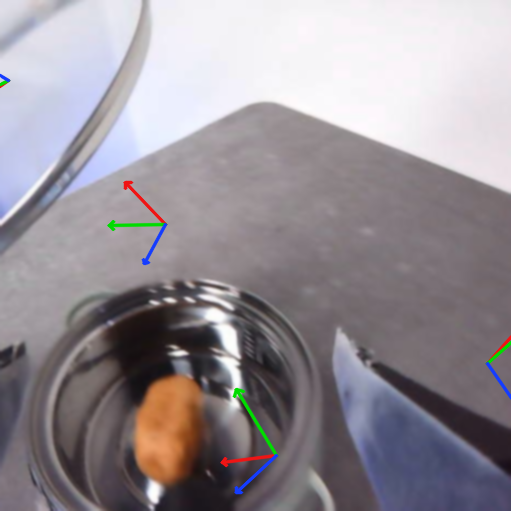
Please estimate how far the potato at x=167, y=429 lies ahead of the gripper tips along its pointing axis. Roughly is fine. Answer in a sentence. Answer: Along the tool axis, the potato at x=167, y=429 sits beyond the tool tip by 8 inches.
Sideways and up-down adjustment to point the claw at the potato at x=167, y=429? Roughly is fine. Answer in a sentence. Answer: To point right at the potato at x=167, y=429, I need to shift 1 inch left and 8 inches down.
